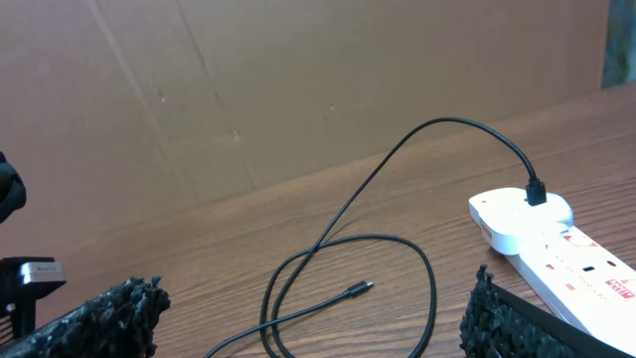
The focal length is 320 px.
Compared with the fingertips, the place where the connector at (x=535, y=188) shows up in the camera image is higher.
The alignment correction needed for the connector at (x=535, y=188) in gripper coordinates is 18.9 cm right and 5.2 cm down.
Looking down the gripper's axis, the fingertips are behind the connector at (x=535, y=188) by 17.7 cm.
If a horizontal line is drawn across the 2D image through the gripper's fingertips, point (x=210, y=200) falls above it.
